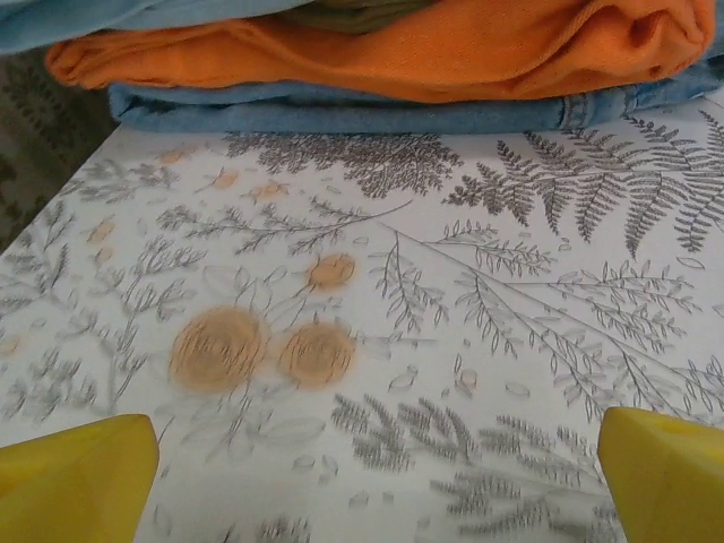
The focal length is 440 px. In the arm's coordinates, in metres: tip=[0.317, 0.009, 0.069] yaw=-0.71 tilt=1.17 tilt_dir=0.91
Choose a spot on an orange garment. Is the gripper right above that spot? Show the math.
Orange garment: pixel (395, 52)
Spot straight below the gripper: (393, 497)
Offset right in the image: about 0.013 m
Offset up in the image: about 0.157 m
Image right, in the arm's axes = (cos(yaw), sin(yaw)) = (cos(-0.71), sin(-0.71)) = (0.758, -0.652)
Image up, in the arm's axes = (-sin(yaw), cos(yaw)) = (0.652, 0.758)
Move = offset right * image right + offset up * image up = 0.013 * (0.758, -0.652) + 0.157 * (0.652, 0.758) = (0.112, 0.111) m
Target = tip + move = (0.317, 0.009) + (0.112, 0.111) = (0.429, 0.120) m
Length of the move = sqrt(0.112^2 + 0.111^2) = 0.158 m
Lined up (within 0.02 m)? 0.158 >= 0.02, so no
